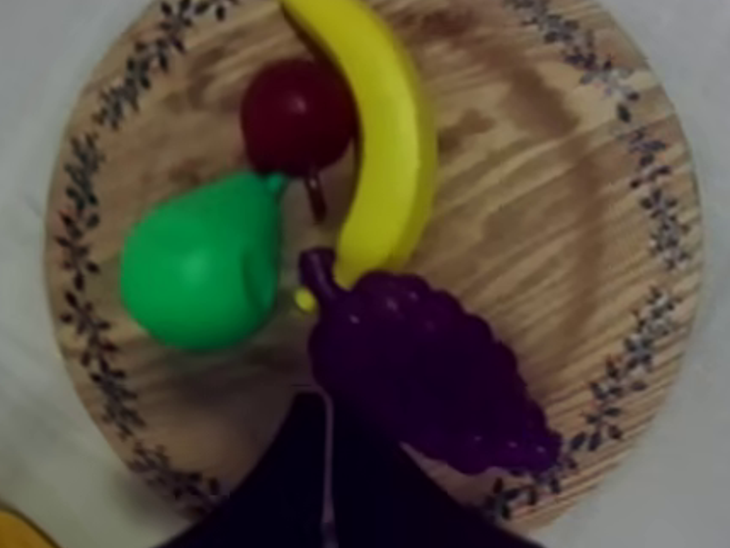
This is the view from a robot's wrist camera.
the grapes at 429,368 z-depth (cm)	25.7
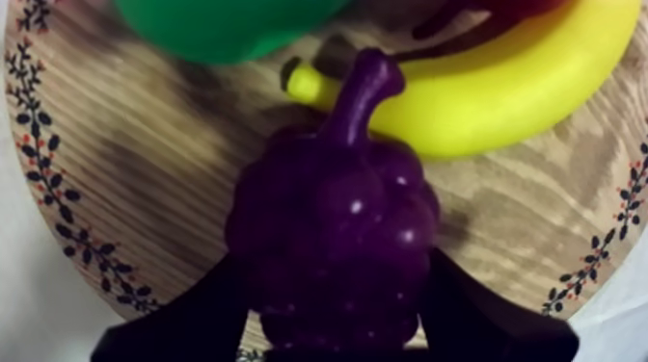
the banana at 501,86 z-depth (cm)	9.9
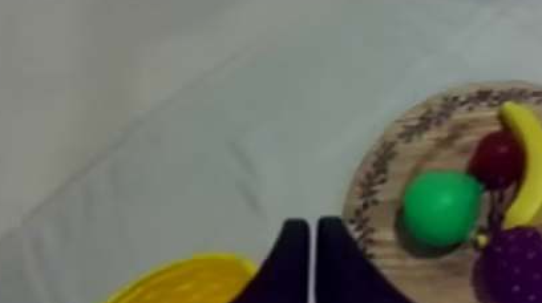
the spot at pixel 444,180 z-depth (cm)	43.9
